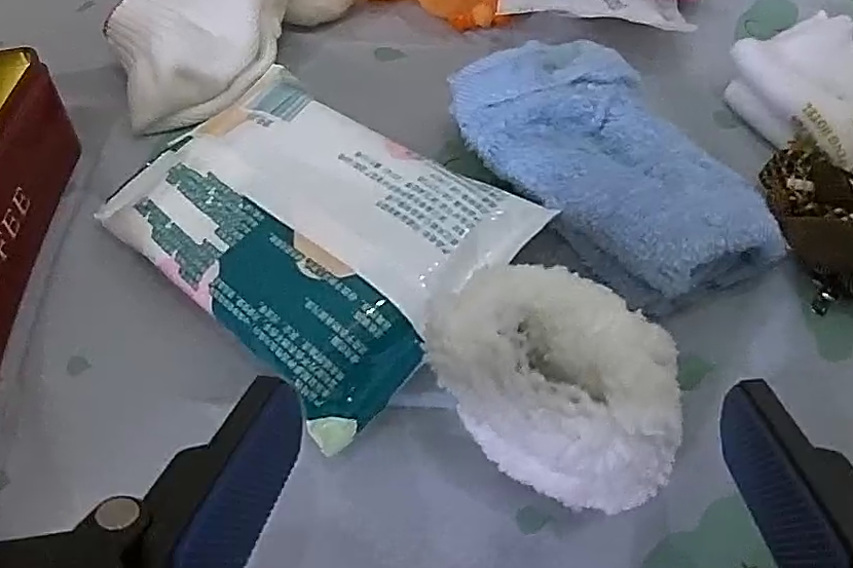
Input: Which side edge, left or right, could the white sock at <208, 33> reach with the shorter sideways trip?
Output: Left.
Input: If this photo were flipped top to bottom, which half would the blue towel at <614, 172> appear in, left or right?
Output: Right.
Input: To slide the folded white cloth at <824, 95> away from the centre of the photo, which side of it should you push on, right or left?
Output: Left.
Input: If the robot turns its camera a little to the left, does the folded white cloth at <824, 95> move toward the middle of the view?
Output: No.
